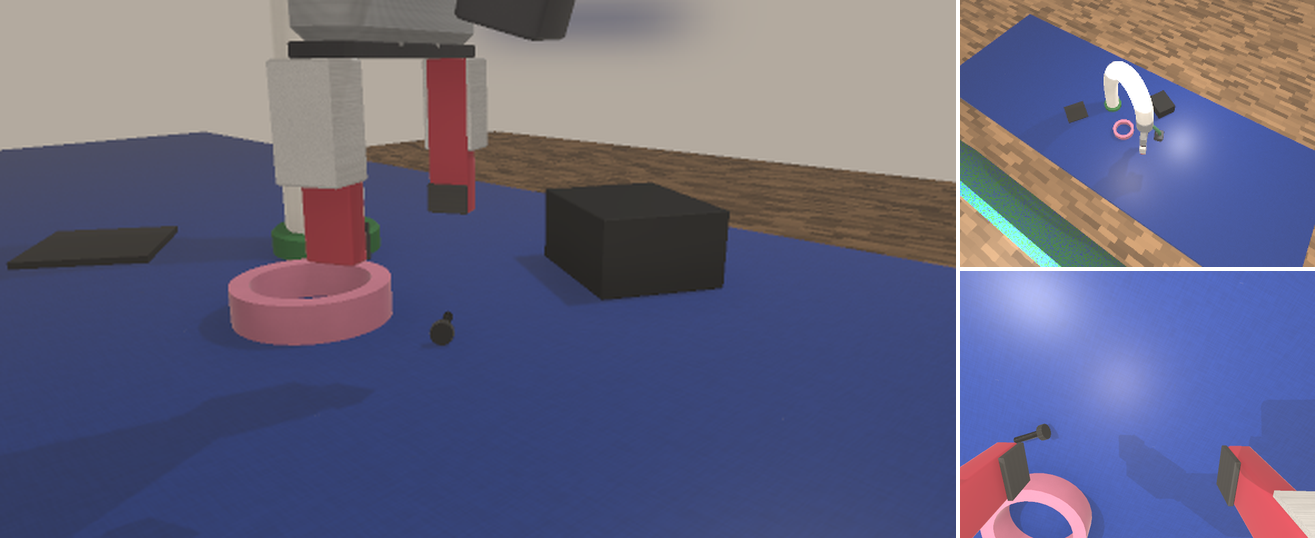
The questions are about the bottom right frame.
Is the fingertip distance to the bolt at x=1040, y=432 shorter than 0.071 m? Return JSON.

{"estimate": false}

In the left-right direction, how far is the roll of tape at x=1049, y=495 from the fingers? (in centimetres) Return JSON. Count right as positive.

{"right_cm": -7}

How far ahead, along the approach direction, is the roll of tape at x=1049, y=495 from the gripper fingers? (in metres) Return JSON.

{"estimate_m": 0.06}

